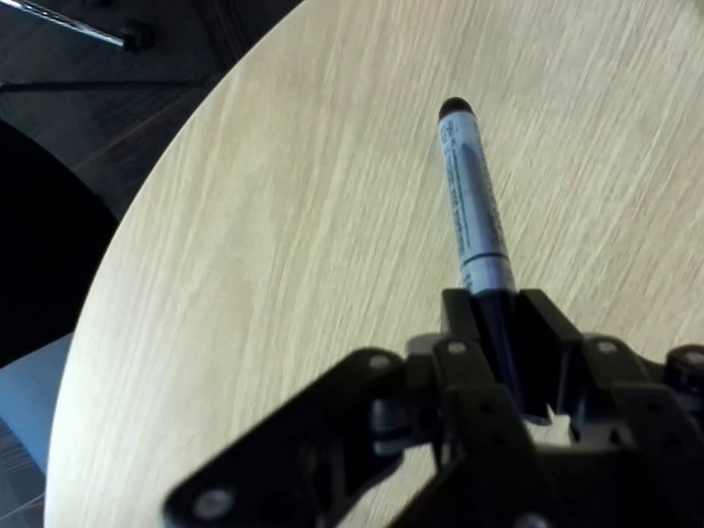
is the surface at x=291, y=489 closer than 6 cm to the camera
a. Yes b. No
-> b
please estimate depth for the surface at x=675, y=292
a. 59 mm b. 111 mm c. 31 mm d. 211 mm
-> d
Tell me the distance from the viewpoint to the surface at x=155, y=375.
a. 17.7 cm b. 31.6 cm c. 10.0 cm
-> b
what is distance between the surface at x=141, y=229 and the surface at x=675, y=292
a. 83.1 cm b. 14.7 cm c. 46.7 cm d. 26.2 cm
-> d
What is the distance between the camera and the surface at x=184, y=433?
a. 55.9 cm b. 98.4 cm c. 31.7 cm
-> c
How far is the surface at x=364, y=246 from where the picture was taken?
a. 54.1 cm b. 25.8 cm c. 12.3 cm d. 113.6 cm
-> b
